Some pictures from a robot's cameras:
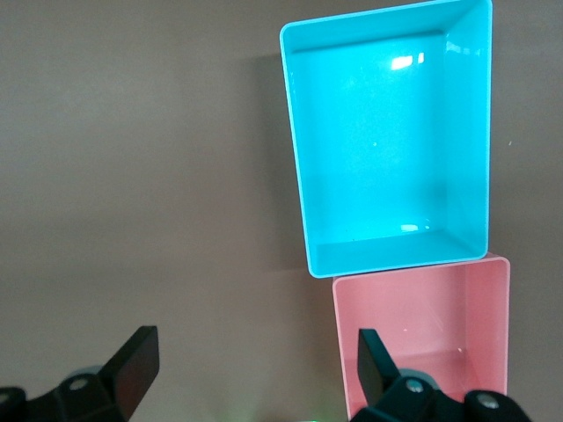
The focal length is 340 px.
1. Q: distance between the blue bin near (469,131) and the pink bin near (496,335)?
About 308 mm apart.
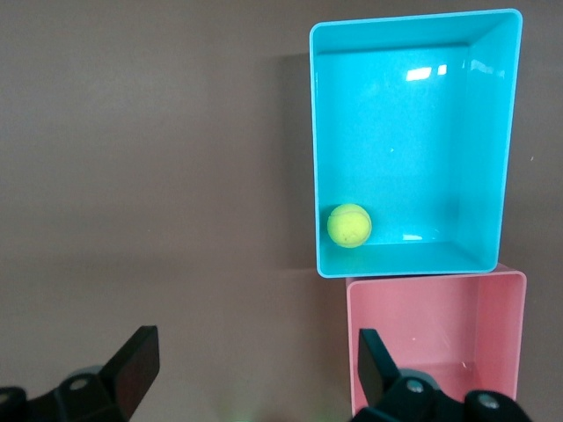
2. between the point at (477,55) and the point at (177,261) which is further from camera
The point at (177,261) is further away.
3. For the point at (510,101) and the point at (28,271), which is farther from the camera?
Farther: the point at (28,271)
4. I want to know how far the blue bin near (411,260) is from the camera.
495 mm from the camera.
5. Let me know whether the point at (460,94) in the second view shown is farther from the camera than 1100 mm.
no
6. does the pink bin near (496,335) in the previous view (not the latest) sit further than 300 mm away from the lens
yes
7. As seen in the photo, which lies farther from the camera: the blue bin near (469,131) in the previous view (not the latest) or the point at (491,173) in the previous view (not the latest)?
The point at (491,173) in the previous view (not the latest), I'd say.
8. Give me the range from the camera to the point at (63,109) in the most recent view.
I'd say 531 mm.
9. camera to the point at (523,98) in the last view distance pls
Around 497 mm.
